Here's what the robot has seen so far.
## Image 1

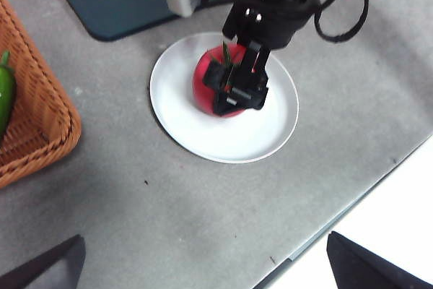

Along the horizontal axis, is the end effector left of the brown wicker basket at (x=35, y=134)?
No

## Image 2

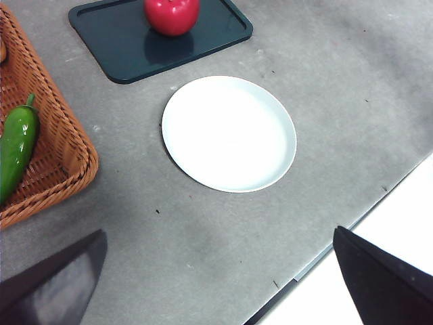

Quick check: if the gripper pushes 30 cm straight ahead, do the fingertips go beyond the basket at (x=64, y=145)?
Yes

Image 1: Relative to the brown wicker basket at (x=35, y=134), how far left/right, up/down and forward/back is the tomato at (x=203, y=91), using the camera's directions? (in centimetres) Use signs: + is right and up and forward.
(17.5, 5.0, 2.1)

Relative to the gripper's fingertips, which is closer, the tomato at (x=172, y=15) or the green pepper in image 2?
green pepper

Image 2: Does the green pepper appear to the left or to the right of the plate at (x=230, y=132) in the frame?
left

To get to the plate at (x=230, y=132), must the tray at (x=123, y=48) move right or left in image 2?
right

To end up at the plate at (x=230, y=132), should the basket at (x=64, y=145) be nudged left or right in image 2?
right

